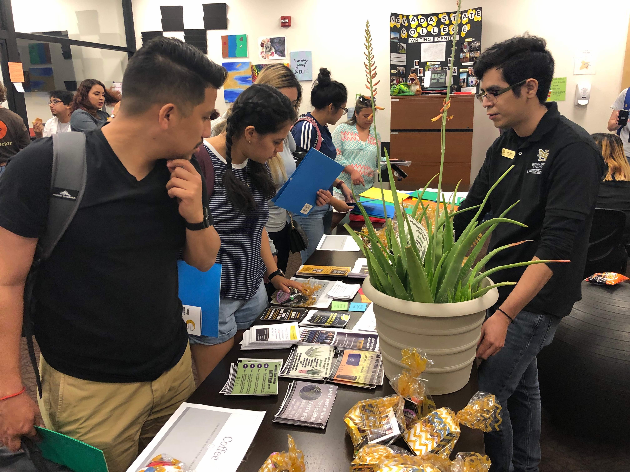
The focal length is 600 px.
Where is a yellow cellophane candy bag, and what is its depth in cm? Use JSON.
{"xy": [414, 385], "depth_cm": 143.8}
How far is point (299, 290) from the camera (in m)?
2.170
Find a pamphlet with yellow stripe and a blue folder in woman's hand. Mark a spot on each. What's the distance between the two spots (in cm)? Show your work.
Pamphlet with yellow stripe: at (324, 270), depth ≈ 242.0 cm
Blue folder in woman's hand: at (307, 182), depth ≈ 253.2 cm
Gap across the image ≈ 37.0 cm
Depth gap = 253.2 − 242.0 = 11.2 cm
Total distance = √(gap across the image² + depth gap²) = √(37.0² + 11.2²) = 38.7 cm
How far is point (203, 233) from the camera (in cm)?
163.1
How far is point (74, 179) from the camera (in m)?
1.433
